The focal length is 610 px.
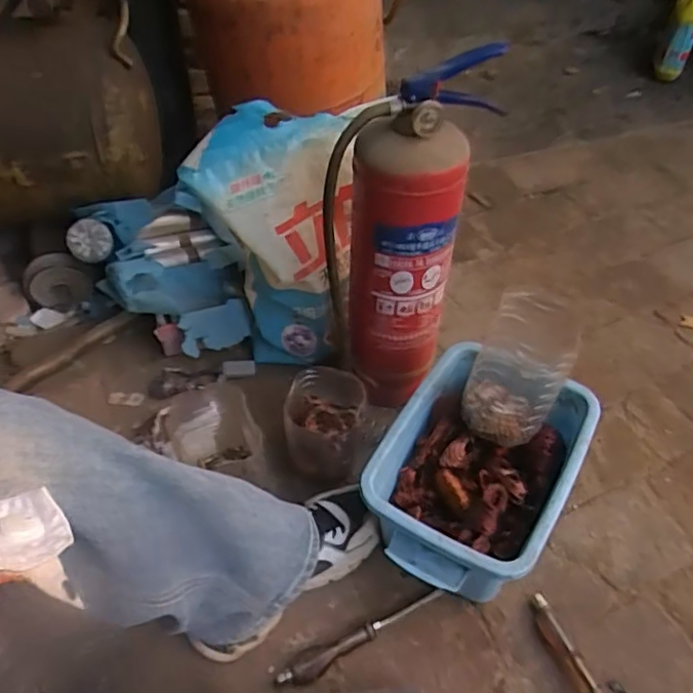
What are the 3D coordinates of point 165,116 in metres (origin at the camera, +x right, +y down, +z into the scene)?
(-0.332, -0.423, 1.117)

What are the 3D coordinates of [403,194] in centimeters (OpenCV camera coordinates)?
(5.9, -15.7, 62.8)

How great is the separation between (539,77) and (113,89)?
103.6 cm

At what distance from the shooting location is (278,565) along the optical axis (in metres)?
0.582

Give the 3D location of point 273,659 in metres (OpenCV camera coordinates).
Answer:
(-0.080, 0.344, 0.668)

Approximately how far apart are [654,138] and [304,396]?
1046 millimetres

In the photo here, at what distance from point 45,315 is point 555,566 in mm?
864

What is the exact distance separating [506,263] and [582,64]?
0.742m

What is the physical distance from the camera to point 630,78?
4.808ft

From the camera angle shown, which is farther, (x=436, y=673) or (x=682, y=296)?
(x=682, y=296)

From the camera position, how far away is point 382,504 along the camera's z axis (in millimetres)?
638

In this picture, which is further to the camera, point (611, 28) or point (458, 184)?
point (611, 28)

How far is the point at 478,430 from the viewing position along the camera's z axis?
701mm

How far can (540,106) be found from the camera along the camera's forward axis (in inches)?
55.04

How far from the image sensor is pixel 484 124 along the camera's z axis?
4.476 feet

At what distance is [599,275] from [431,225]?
549mm

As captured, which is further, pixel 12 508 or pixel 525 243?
pixel 525 243

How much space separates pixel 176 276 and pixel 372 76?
0.469m

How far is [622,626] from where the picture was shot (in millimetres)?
695

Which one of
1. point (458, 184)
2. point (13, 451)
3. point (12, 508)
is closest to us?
point (12, 508)

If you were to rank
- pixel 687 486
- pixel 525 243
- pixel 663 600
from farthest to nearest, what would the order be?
pixel 525 243
pixel 687 486
pixel 663 600

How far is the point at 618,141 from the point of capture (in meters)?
1.318

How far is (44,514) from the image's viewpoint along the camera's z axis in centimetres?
26.0
